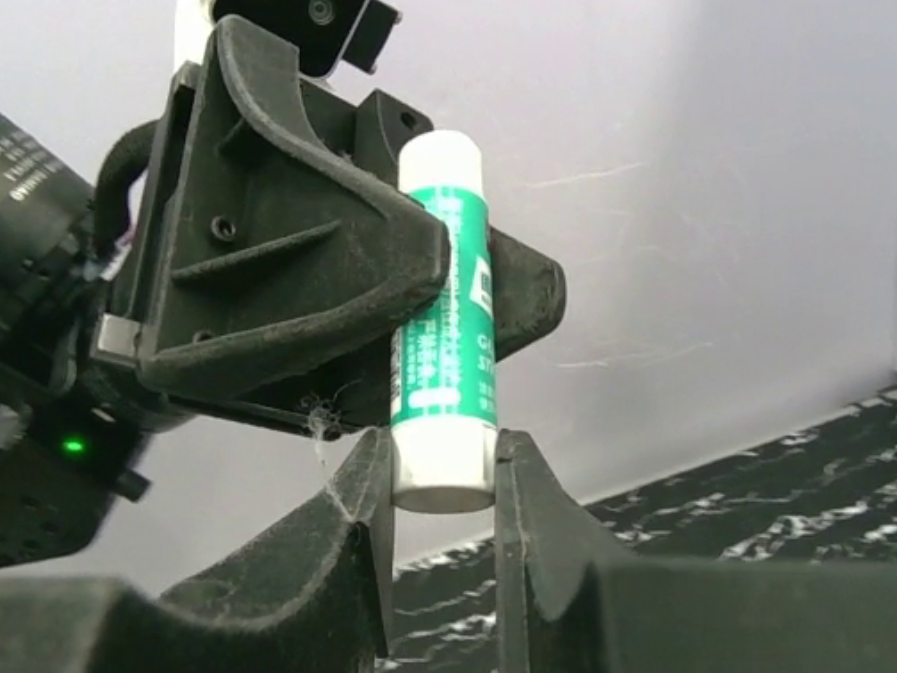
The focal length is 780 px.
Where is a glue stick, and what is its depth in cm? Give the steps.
Location: (443, 416)
Edge pixels: (409, 322), (493, 322)
Size in the image = 493 - 409 = 84 px
Actual size: about 1.5 cm
Depth = focal length * actual size / size in the image = 780 * 1.5 / 84 = 13.9 cm
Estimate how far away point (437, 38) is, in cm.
58.8
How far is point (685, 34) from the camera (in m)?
0.630
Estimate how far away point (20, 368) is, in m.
0.253
